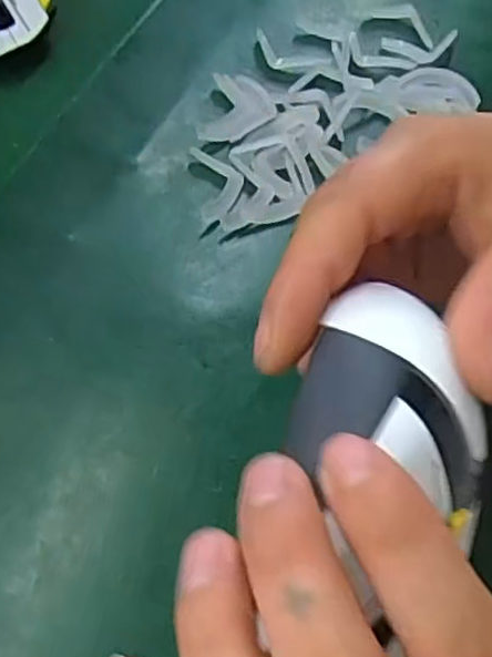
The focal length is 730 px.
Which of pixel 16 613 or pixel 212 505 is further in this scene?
pixel 212 505

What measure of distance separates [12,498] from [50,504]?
0.047 ft

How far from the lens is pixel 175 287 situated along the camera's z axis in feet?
1.083

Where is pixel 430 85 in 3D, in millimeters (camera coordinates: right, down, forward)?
(99, -131, 408)

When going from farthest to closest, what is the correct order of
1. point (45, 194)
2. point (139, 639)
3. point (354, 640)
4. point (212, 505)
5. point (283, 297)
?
point (45, 194)
point (212, 505)
point (139, 639)
point (283, 297)
point (354, 640)

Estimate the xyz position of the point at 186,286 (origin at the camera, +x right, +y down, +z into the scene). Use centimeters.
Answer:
(-2.7, -1.9, 33.1)

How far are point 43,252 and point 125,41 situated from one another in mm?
150

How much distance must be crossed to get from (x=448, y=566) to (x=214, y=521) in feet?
0.458

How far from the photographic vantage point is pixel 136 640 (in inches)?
9.66

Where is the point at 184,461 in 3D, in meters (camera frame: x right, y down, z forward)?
(-0.024, 0.052, 0.282)

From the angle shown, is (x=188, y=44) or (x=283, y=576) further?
(x=188, y=44)

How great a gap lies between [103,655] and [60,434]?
0.279 feet

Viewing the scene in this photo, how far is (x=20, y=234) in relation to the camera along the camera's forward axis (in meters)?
0.334

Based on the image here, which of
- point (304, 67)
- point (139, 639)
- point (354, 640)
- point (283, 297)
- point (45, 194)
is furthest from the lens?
point (304, 67)

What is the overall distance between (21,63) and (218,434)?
0.253 meters

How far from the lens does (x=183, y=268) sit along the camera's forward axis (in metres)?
0.336

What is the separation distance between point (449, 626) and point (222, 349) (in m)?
0.185

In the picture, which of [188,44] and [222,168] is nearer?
[222,168]

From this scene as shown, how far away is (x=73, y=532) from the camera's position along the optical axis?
26.4 cm

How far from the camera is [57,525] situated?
0.869 ft

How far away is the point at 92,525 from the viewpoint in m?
0.266

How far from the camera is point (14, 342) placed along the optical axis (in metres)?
0.301

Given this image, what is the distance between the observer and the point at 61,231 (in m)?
0.339
